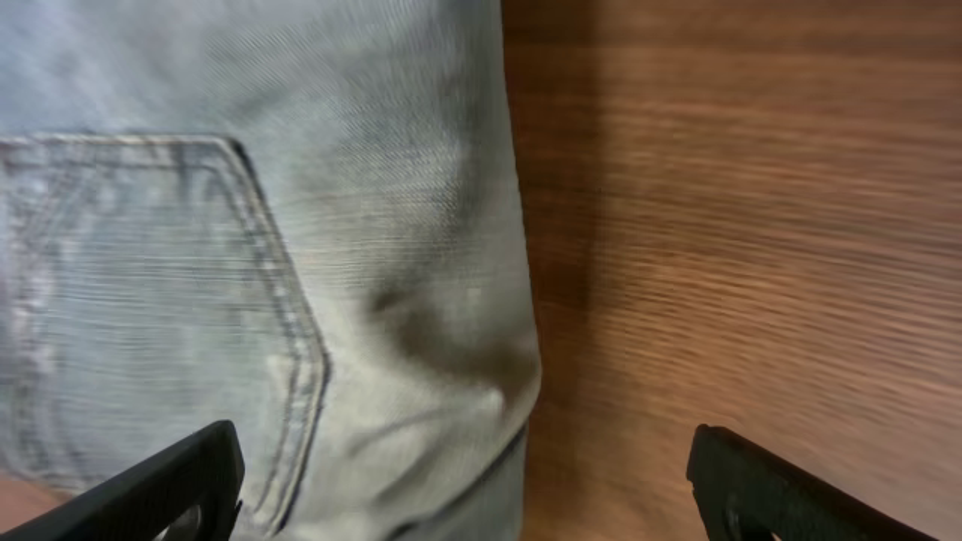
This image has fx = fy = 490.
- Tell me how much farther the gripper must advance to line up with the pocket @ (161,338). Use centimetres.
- 5 cm ahead.
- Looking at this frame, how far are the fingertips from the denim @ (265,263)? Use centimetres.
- Looks like 7 cm.
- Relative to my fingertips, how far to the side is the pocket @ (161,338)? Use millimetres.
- Should be 93 mm to the left.
